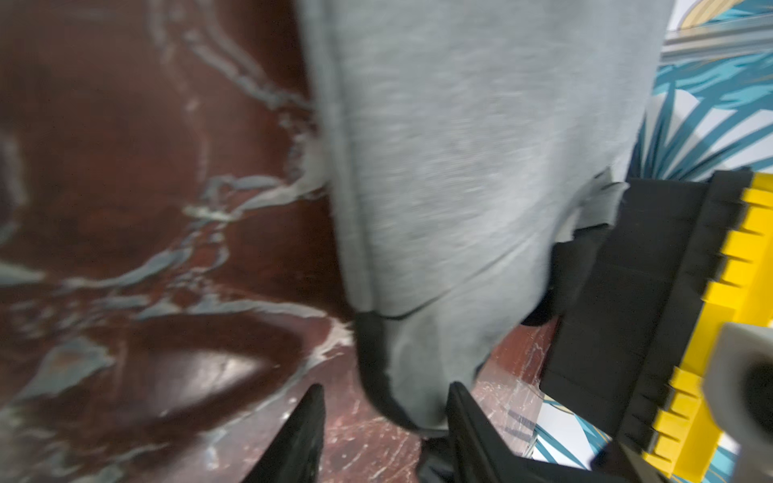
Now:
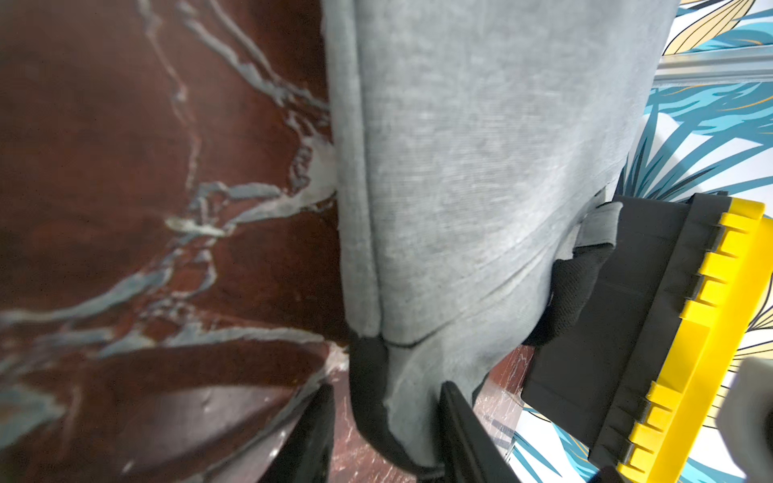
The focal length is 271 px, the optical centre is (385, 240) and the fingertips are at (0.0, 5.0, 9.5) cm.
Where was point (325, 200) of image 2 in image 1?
[318, 189]
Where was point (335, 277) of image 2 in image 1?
[331, 258]
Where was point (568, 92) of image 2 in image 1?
[533, 90]
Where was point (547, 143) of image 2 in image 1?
[517, 136]
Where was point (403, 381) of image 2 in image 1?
[400, 352]
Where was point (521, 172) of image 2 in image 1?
[493, 165]
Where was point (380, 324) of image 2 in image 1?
[374, 301]
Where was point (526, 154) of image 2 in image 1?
[496, 149]
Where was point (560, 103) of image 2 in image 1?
[526, 100]
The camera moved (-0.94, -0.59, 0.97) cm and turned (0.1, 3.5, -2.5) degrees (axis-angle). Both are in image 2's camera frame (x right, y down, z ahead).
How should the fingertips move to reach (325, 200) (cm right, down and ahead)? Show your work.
Same point in image 1: (318, 189)
Lens distortion: small
Without the rotation = (318, 189) rotated by (-0.1, -3.5, 2.5) degrees = (303, 185)
Disparity in x = 303 - 325 = -22 px
Pixels from centre = 303 - 385 = -82 px
Depth = (focal length × move right - pixels from centre × move ahead) / disparity = (271 × (-0.94) - (-82) × 0.97) / (-22) = (-254.74 - (-79.54)) / (-22) = -175.2 / (-22) = 8.0 cm
Right of the camera = (x - centre x) × depth / focal length = (325 - 385) × 8.0 / 271 = -1.8 cm
Down from the camera = (y - centre y) × depth / focal length = (200 - 240) × 8.0 / 271 = -1.2 cm
Offset = (right, down, depth) - fingertips = (-1.8, -1.2, 8.0) - (0.0, 5.0, 9.5) = (-1.8, -6.2, -1.5) cm
Between the fingers? no
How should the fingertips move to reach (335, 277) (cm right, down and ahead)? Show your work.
Same point in image 1: (331, 258)
Lens distortion: small
Without the rotation = (331, 258) rotated by (-0.1, -3.5, 2.5) degrees = (313, 256)
Disparity in x = 313 - 335 = -22 px
Pixels from centre = 313 - 385 = -72 px
Depth = (focal length × move right - pixels from centre × move ahead) / disparity = (271 × (-0.94) - (-72) × 0.97) / (-22) = (-254.74 - (-69.84)) / (-22) = -184.9 / (-22) = 8.4 cm
Right of the camera = (x - centre x) × depth / focal length = (335 - 385) × 8.4 / 271 = -1.5 cm
Down from the camera = (y - centre y) × depth / focal length = (277 - 240) × 8.4 / 271 = 1.1 cm
Offset = (right, down, depth) - fingertips = (-1.5, 1.1, 8.4) - (0.0, 5.0, 9.5) = (-1.5, -3.9, -1.1) cm
Between the fingers? no
